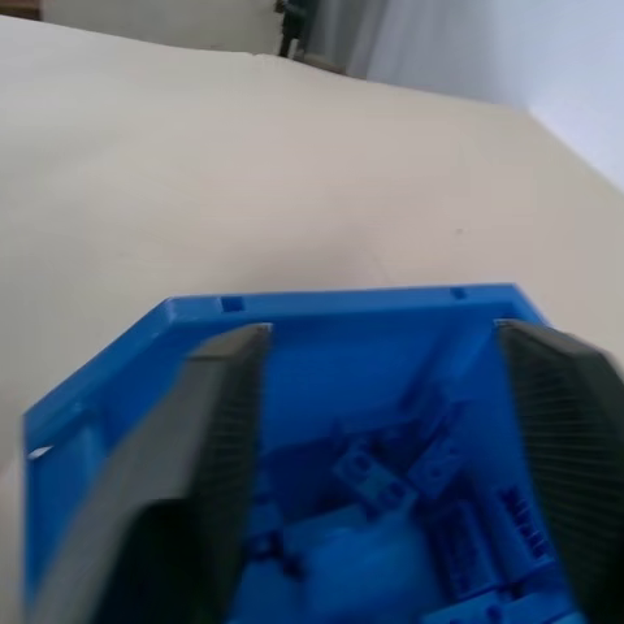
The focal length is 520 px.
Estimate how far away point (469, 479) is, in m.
0.224
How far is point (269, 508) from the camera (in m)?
0.190
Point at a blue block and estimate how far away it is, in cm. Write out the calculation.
Position in the image: (463, 551)
Edges: (440, 561), (487, 541)
Size in the image = √((487 - 440)² + (561 - 541)²) = 51 px
True size ≈ 2.0 cm
Distance from the camera = focal length · true size / size in the image = 520 · 2.0 / 51 = 20.4 cm
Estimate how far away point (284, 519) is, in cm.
19.4
